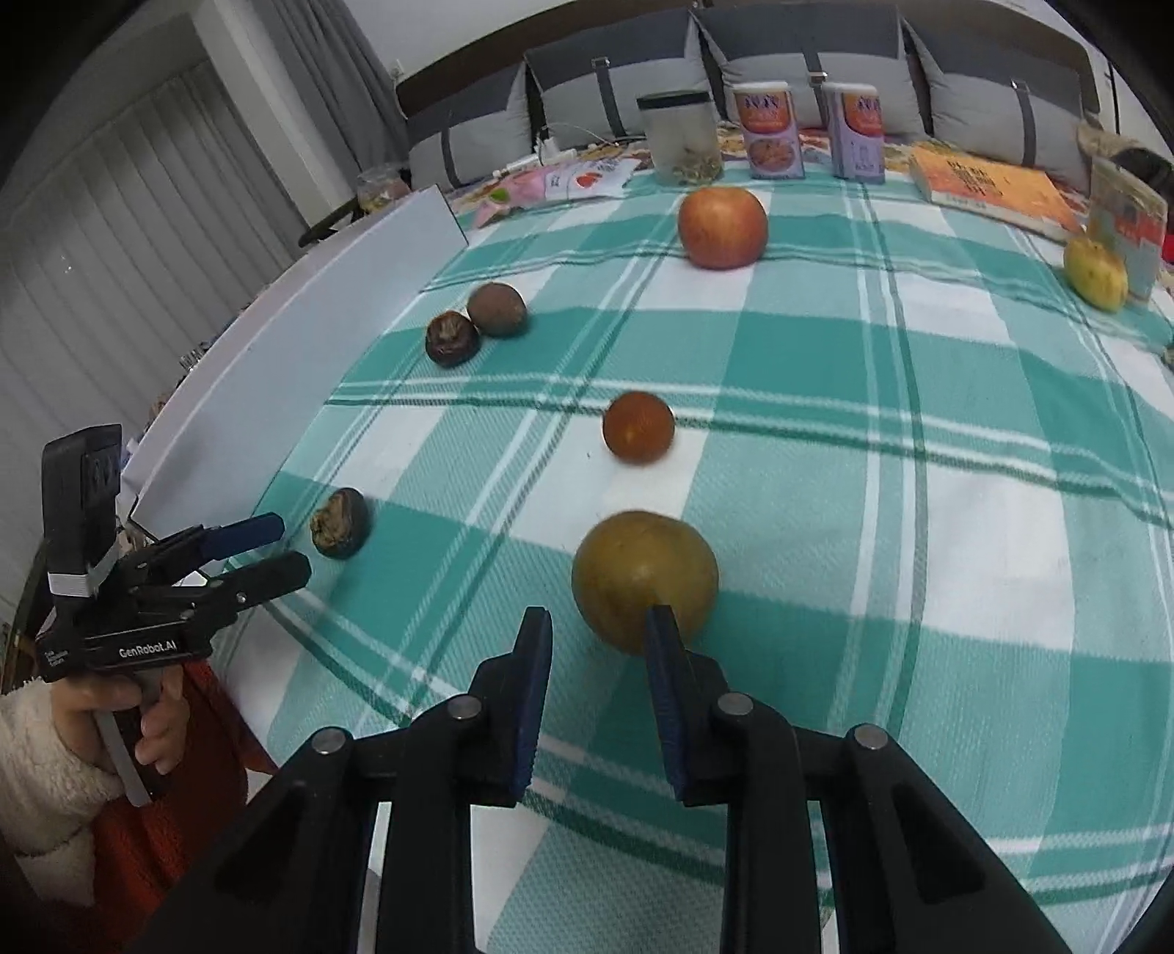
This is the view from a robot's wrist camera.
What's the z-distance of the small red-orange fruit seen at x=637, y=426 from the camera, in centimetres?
about 18.4 centimetres

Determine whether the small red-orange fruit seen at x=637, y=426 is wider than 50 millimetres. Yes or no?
no

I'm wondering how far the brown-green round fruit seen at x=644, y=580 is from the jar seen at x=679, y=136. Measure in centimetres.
about 50.7 centimetres

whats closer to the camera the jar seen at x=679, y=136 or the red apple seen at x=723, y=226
the red apple

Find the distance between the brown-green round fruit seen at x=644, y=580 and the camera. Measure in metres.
about 0.122 metres

